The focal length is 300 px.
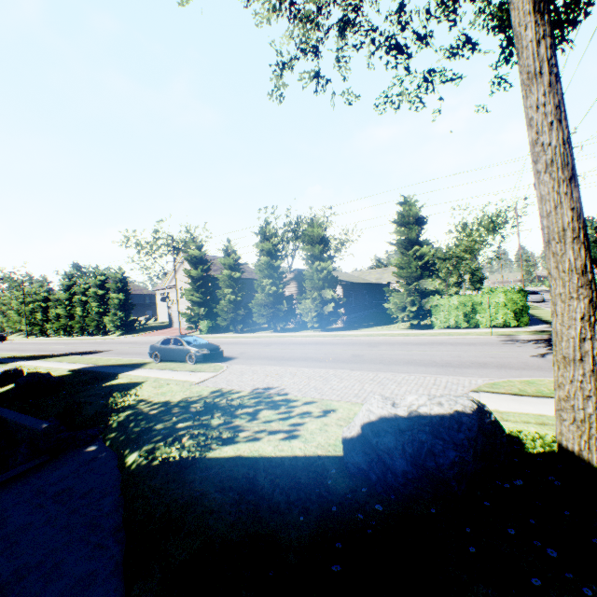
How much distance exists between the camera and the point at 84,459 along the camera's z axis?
8.07m

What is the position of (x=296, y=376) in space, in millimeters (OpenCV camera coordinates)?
(-97, 3229, 12375)

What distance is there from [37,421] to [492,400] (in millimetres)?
12958

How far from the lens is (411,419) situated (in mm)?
5402

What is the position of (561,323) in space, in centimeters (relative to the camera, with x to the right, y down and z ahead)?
(466, 44, 529)

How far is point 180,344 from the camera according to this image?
17.1 metres

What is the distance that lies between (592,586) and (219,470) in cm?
548

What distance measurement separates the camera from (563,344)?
5.25 m

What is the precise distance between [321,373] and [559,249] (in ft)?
29.8

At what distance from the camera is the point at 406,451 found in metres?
4.88

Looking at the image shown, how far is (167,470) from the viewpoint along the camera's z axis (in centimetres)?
636

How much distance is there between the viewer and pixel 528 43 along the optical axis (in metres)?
5.22

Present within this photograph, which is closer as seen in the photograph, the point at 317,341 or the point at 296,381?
the point at 296,381

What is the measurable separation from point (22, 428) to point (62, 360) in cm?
1762

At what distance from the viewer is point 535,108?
5246 mm

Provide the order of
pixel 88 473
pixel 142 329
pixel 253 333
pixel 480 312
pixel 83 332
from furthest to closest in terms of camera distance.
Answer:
pixel 83 332, pixel 142 329, pixel 253 333, pixel 480 312, pixel 88 473

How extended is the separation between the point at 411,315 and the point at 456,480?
20.1 m

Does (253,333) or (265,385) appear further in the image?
(253,333)

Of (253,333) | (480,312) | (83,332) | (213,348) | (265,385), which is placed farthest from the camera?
(83,332)

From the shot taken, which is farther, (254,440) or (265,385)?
(265,385)

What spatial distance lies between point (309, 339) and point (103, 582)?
65.1 ft

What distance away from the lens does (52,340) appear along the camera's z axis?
48219 millimetres

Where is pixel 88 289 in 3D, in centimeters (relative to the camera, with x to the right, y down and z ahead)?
(-3638, -153, 5162)
